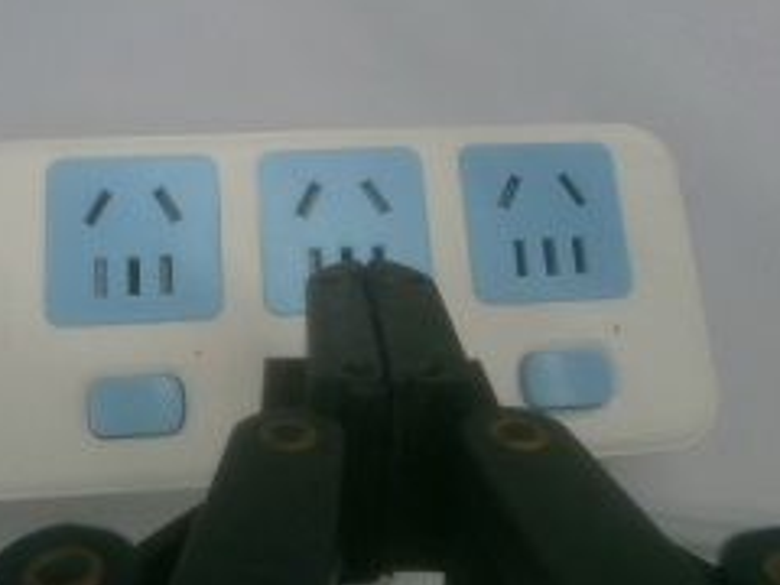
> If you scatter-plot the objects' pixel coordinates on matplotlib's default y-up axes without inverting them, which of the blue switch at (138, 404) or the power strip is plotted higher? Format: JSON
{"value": "the blue switch"}
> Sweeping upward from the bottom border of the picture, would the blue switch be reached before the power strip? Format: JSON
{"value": "yes"}
